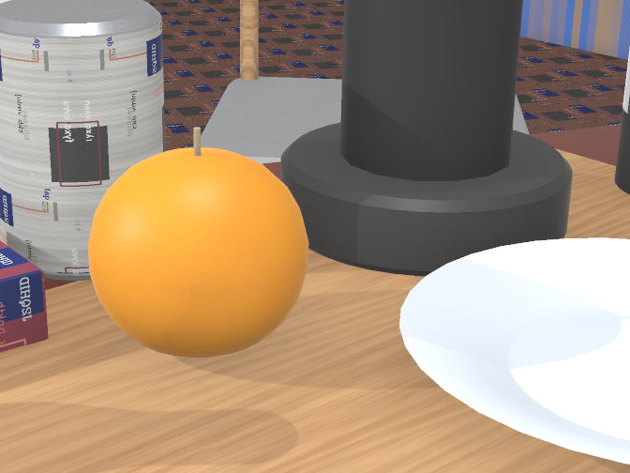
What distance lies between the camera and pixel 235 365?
17.64 inches

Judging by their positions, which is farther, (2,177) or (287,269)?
(2,177)

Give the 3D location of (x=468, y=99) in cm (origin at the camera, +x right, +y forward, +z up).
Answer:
(6.6, 52.8, 5.9)

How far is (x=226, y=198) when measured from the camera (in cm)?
41.8

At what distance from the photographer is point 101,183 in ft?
1.639

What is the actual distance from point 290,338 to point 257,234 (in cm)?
6.6

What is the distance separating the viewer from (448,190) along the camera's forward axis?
20.77 inches

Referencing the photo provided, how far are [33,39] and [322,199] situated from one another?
0.464 feet

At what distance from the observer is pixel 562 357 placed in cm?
45.2

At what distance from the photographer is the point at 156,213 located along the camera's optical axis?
0.415m

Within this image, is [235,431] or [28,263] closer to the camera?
[235,431]

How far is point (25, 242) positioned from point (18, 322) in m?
0.066

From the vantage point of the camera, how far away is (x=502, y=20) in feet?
1.715

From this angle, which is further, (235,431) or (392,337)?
(392,337)

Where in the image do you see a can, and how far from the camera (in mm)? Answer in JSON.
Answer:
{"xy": [68, 117], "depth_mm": 486}

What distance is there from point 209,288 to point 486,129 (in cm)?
17.9

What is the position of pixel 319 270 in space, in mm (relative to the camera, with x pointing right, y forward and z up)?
(2, 532, -15)

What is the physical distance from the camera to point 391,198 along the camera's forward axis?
20.42 inches
